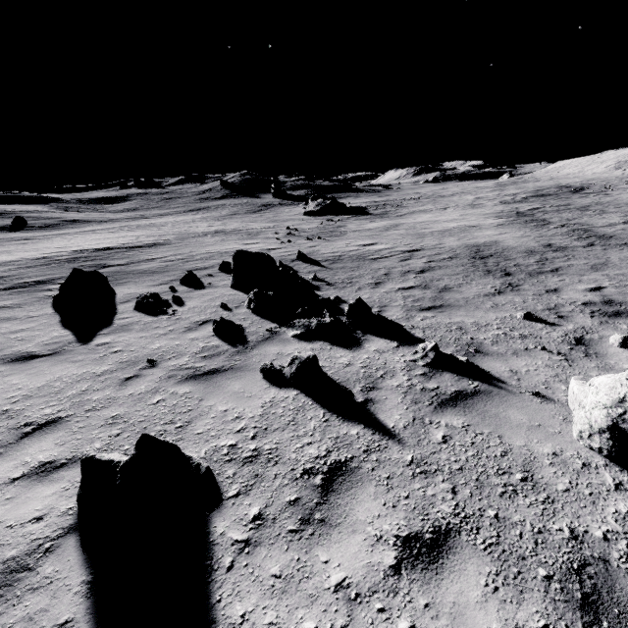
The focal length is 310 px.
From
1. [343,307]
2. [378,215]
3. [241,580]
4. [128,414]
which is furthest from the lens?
[378,215]

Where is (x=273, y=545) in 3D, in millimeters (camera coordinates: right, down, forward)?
(-352, 1995, 2711)

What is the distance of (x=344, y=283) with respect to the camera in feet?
36.5

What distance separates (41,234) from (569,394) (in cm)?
4729

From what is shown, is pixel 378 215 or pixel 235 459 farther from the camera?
pixel 378 215

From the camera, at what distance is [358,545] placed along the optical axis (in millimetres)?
2689

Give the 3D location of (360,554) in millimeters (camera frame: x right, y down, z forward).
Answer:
(388, 2003, 2611)

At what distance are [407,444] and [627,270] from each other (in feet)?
38.8

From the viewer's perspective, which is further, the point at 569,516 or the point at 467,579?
the point at 569,516

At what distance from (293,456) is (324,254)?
44.0ft

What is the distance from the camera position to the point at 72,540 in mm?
2805

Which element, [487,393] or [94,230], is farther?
[94,230]

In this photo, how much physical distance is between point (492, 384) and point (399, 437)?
202cm

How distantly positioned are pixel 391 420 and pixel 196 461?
244cm

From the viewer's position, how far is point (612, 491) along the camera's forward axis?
308 cm

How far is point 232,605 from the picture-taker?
90.2 inches

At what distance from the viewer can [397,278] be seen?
37.2 feet

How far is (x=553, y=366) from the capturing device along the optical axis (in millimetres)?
5293

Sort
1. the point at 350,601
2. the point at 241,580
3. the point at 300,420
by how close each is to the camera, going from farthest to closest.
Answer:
the point at 300,420 → the point at 241,580 → the point at 350,601

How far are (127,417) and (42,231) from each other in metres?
50.1

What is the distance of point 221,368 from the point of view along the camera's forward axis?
226 inches

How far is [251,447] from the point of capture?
3.82 meters

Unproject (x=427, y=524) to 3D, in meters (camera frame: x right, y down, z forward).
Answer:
(1.03, 1.90, 2.84)
